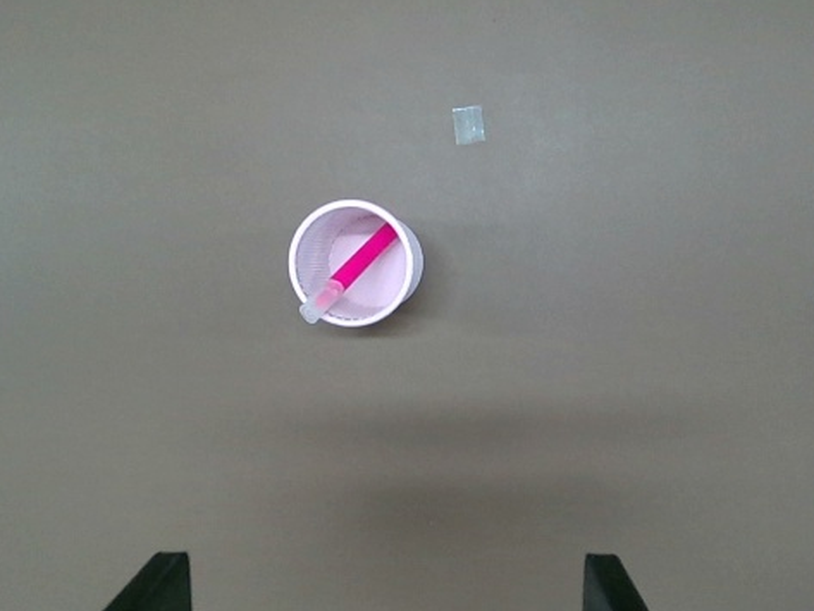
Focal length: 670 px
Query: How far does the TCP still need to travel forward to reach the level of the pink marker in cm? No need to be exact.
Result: roughly 33 cm
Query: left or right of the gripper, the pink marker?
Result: left
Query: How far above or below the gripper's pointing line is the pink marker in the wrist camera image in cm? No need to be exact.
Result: up 4 cm
